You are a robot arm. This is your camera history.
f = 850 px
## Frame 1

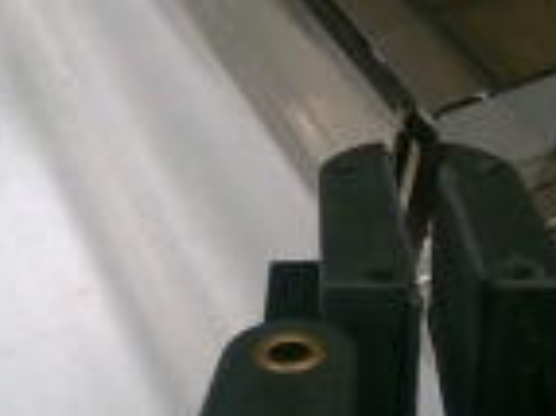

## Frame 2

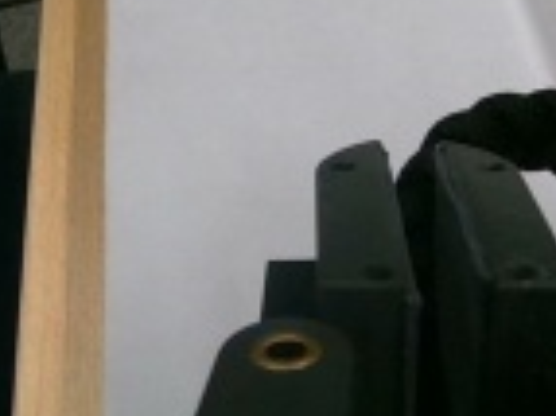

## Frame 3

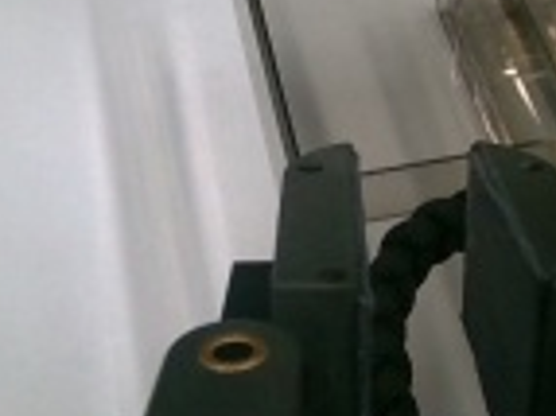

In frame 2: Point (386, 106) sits 184 mm from the camera.
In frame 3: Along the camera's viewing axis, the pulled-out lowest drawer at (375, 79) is 222 mm out.
